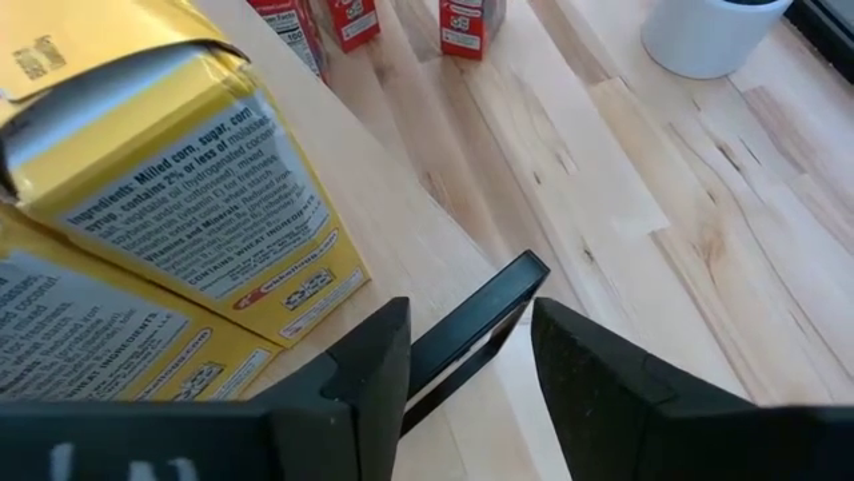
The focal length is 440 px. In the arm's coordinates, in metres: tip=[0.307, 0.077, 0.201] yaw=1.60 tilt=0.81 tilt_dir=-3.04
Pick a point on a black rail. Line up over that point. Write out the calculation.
Black rail: pixel (475, 328)
Spot straight below the gripper: (474, 343)
Gap right in the image ≈ 0.001 m
Gap up in the image ≈ 0.005 m
Image right, in the arm's axes = (cos(yaw), sin(yaw)) = (cos(1.60), sin(1.60)) = (-0.029, 1.000)
Image up, in the arm's axes = (-sin(yaw), cos(yaw)) = (-1.000, -0.029)
Move = gap right × image right + gap up × image up = 0.001 × (-0.029, 1.000) + 0.005 × (-1.000, -0.029) = (-0.005, 0.001) m
Target = tip + move = (0.307, 0.077) + (-0.005, 0.001) = (0.302, 0.078) m
Length of the move = √((-0.005)² + 0.001²) = 0.005 m
Lined up already (within 0.02 m)? 0.005 < 0.02, so yes
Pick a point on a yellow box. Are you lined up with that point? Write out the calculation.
Yellow box: pixel (187, 187)
Spot straight below the gripper: (474, 343)
Gap right in the image ≈ -0.048 m
Gap up in the image ≈ 0.009 m
Image right, in the arm's axes = (cos(yaw), sin(yaw)) = (cos(1.60), sin(1.60)) = (-0.029, 1.000)
Image up, in the arm's axes = (-sin(yaw), cos(yaw)) = (-1.000, -0.029)
Move = gap right × image right + gap up × image up = -0.048 × (-0.029, 1.000) + 0.009 × (-1.000, -0.029) = (-0.008, -0.048) m
Target = tip + move = (0.307, 0.077) + (-0.008, -0.048) = (0.299, 0.029) m
Length of the move = √((-0.008)² + (-0.048)²) = 0.049 m
Lined up (within 0.02 m)? 0.049 ≥ 0.02, so no
